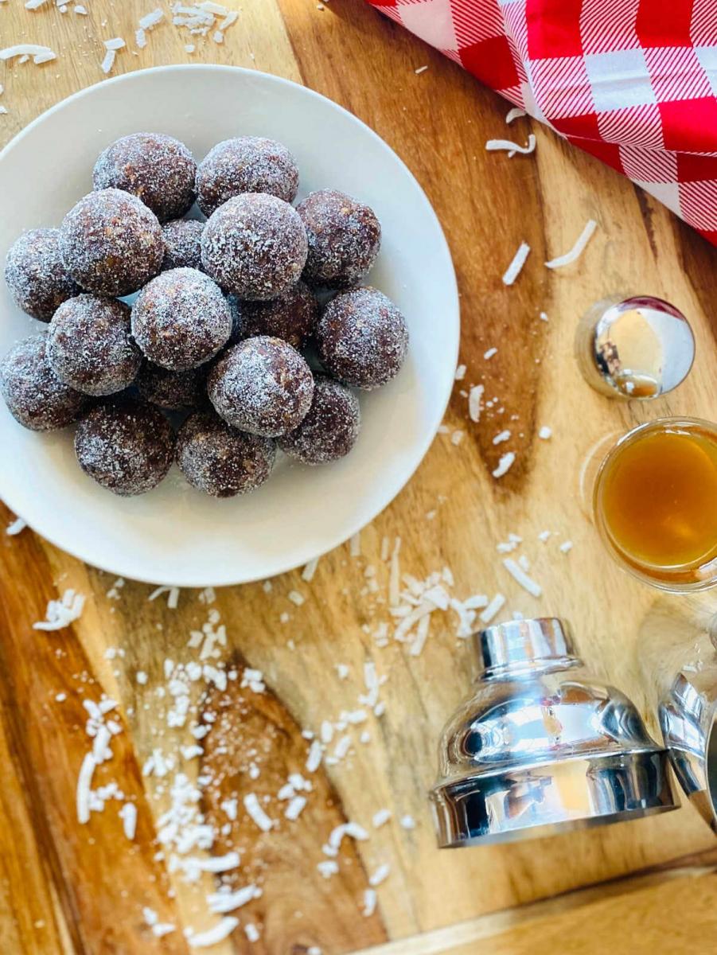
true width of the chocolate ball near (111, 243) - 3 cm
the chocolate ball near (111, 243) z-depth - 41 cm
